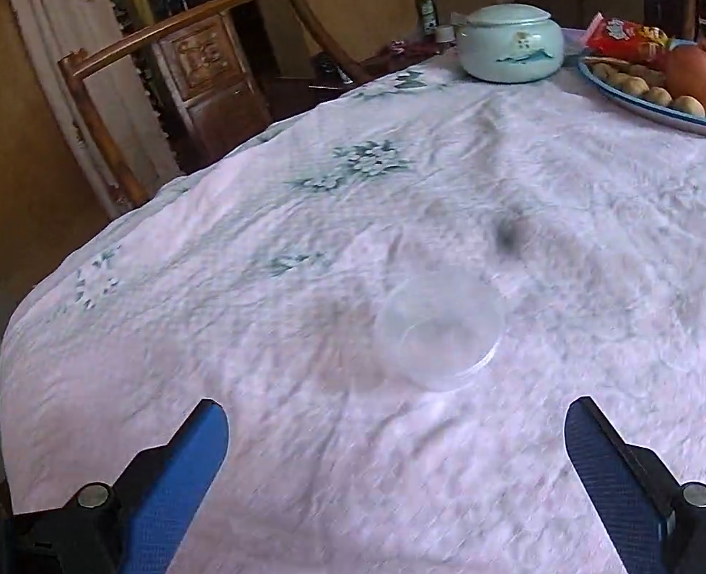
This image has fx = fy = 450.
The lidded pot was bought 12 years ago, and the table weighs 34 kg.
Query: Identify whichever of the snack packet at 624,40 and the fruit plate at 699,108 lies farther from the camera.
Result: the snack packet
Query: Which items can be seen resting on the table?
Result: Tablecloth, clear plastic container, lidded pot, red packet, plate of round produce
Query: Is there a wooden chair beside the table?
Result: Yes, a wooden chair stands beside the table.
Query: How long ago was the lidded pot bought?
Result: 12 years ago
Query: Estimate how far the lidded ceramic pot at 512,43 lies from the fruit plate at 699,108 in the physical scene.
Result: 0.225 m
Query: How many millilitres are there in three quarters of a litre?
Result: 750 millilitres
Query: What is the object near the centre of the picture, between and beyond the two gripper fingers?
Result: It is a round, translucent plastic container.
